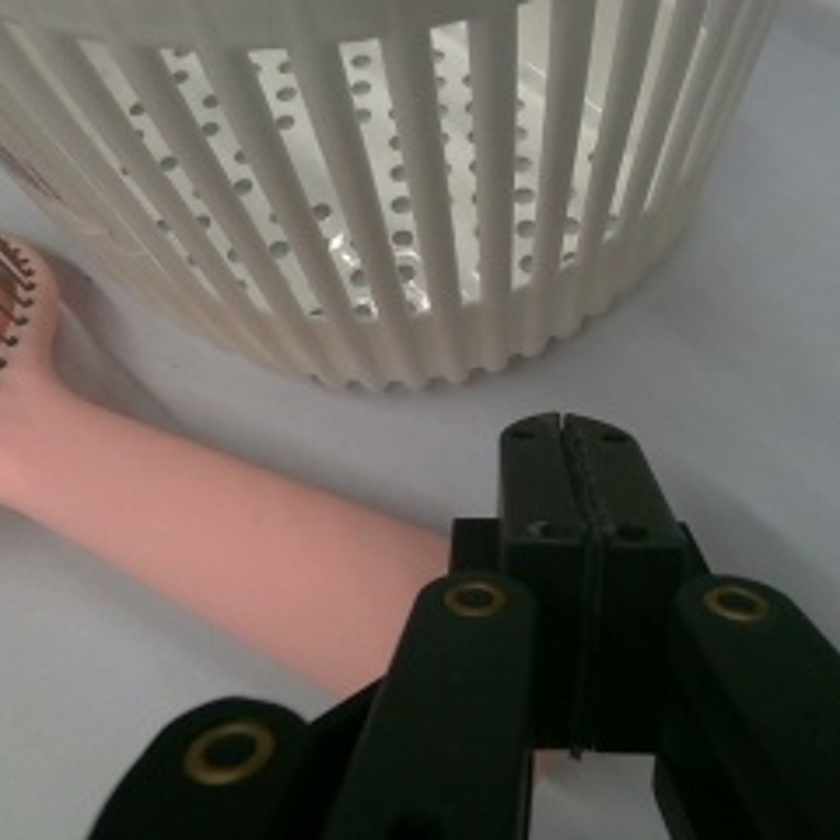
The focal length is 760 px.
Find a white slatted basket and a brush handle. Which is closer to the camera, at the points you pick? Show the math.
White slatted basket: pixel (421, 173), depth: about 8.5 cm
Brush handle: pixel (278, 558), depth: about 11.0 cm
Comparison: 8.5 < 11.0
Answer: white slatted basket
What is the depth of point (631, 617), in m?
0.074
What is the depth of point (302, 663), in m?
0.113
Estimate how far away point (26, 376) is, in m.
0.128
